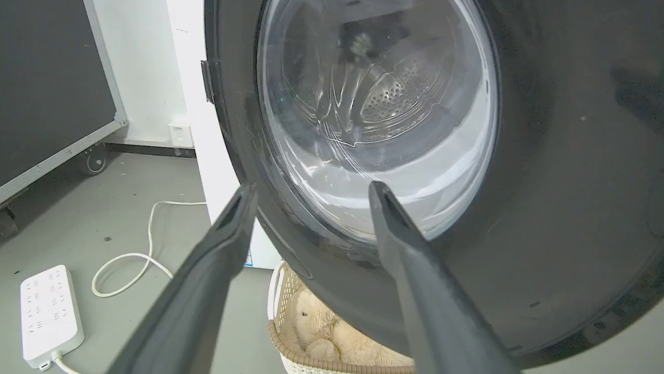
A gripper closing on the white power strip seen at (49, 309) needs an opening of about 11.3 centimetres.
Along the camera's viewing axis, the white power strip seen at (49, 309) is 56.2 centimetres out.
